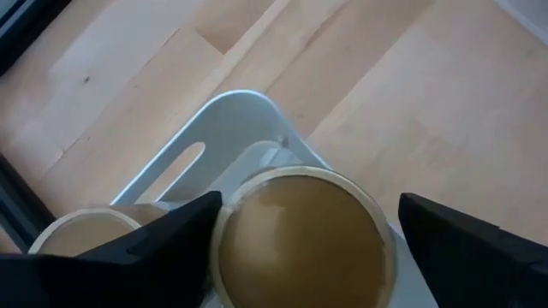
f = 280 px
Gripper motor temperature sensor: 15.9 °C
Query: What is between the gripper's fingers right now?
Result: A round, tan-topped container
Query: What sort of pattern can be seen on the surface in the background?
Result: It has pale wooden boards with visible seams between them.
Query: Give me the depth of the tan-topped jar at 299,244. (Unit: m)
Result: 0.084
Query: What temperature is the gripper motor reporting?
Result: The gripper motor is reporting 15.9 °C.
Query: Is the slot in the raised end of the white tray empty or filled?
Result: Empty
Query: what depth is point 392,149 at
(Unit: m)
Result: 0.199
